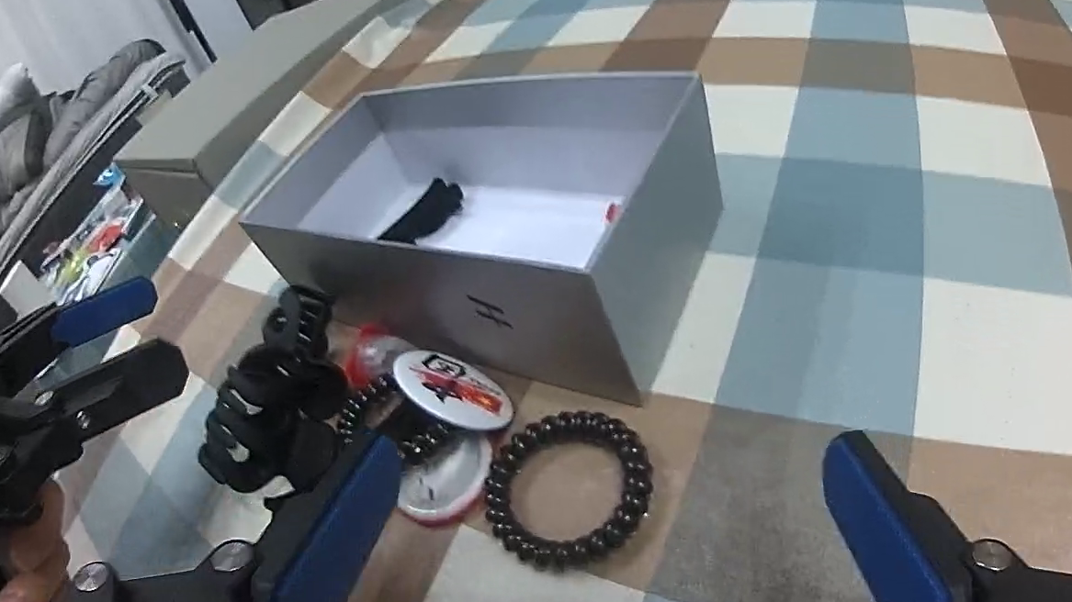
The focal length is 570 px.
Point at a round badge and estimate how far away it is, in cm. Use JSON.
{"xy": [447, 388], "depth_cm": 17.2}
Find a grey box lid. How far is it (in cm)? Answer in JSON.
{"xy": [212, 123], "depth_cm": 40.6}
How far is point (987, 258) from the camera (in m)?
0.178
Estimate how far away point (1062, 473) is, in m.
0.121
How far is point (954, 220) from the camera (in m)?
0.194
